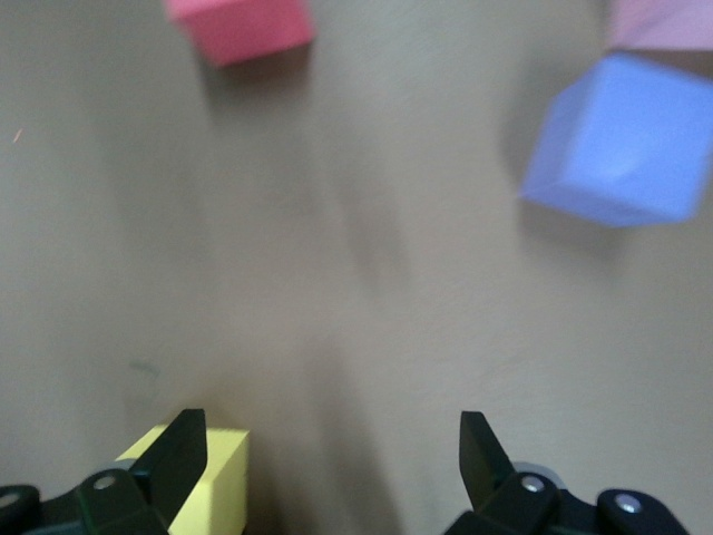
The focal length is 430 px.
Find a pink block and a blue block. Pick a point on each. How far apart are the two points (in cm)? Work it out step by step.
Pink block: pixel (231, 30), depth ≈ 21.9 cm
Blue block: pixel (619, 161), depth ≈ 19.4 cm
Offset in the image plane ≈ 19.7 cm
Depth offset = 21.9 - 19.4 = 2.5 cm
Straight-line distance = √(offset in the image plane² + depth offset²) = √(19.7² + 2.5²) = 19.9 cm
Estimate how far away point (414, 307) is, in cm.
26.2
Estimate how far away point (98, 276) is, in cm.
26.8
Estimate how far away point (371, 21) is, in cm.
25.1
